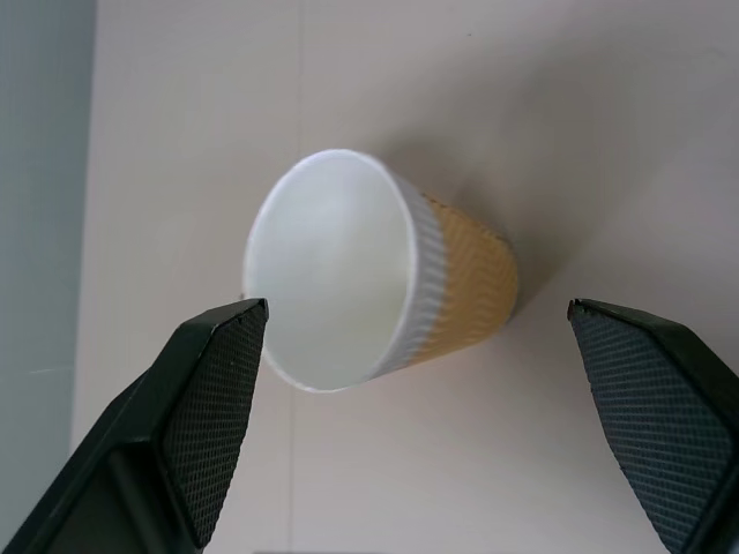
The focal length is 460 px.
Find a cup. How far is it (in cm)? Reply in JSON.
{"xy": [424, 294], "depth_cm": 11.8}
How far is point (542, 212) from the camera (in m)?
0.18
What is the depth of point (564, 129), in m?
0.18
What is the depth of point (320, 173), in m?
0.14
